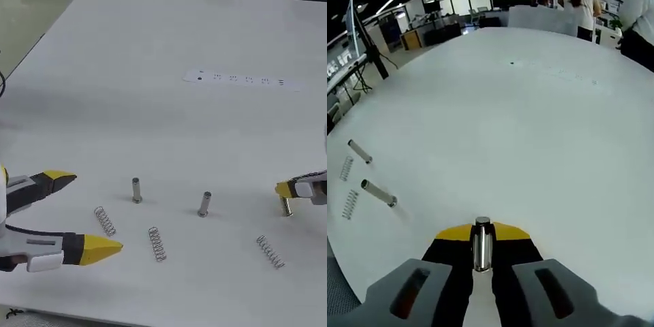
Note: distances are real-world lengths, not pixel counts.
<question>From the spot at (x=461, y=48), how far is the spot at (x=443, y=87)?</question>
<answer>The distance is about 33.3 centimetres.</answer>
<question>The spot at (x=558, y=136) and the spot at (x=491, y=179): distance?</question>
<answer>Just about 11.2 centimetres.</answer>
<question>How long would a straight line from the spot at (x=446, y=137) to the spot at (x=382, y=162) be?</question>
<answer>My estimate is 12.3 centimetres.</answer>
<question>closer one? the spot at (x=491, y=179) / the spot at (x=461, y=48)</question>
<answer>The spot at (x=491, y=179) sits closer.</answer>
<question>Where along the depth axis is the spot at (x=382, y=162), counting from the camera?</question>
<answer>21.8 centimetres from the camera.</answer>
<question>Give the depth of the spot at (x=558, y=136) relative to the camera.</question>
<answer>Maybe 20.5 centimetres.</answer>
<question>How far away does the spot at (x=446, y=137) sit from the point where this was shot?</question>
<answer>I'd estimate 22.8 centimetres.</answer>
